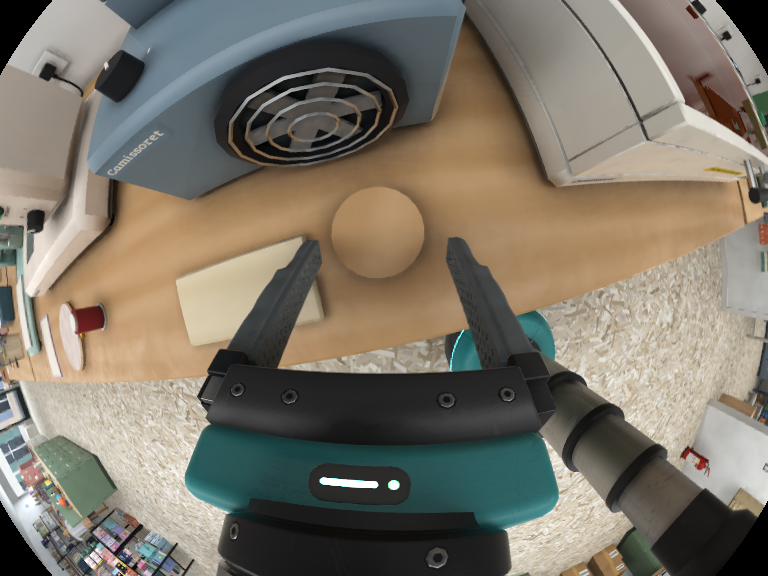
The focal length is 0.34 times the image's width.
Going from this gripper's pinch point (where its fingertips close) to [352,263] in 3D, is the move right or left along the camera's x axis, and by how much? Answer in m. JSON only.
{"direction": "left", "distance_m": 0.020}

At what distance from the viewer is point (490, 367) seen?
0.086m

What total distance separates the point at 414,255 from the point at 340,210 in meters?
0.058

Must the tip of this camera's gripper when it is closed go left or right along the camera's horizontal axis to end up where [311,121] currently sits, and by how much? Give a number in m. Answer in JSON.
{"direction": "left", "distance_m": 0.044}

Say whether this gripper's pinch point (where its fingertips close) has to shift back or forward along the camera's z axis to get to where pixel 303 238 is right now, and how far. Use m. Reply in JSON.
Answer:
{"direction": "forward", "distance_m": 0.030}

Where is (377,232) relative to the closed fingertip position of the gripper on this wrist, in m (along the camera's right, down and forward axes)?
(-0.004, -0.012, 0.005)

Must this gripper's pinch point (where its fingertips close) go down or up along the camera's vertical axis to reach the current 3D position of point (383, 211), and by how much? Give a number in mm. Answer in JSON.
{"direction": "up", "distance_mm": 26}

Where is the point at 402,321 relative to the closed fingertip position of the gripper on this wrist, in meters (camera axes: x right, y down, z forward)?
(0.015, 0.051, 0.040)

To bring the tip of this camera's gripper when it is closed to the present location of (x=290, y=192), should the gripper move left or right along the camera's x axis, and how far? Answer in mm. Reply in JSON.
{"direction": "left", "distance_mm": 77}

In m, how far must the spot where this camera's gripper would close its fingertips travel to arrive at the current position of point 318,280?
0.067

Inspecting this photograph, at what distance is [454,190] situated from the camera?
196mm

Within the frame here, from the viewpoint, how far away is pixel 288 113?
120 millimetres

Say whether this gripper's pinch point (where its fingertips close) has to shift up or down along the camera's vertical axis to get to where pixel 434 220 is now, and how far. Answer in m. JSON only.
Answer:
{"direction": "up", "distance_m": 0.028}

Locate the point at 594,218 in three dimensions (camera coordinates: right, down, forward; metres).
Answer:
(0.202, -0.067, 0.191)

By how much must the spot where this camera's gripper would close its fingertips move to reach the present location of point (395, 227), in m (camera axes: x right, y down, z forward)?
(0.008, -0.015, 0.004)

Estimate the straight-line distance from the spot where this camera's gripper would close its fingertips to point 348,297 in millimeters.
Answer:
58

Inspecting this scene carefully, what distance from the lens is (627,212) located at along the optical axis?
0.618ft

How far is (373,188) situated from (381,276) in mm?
60

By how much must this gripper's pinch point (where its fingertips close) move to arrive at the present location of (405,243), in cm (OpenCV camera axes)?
(1.5, -0.5, 0.5)

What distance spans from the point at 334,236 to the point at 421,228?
0.190 feet
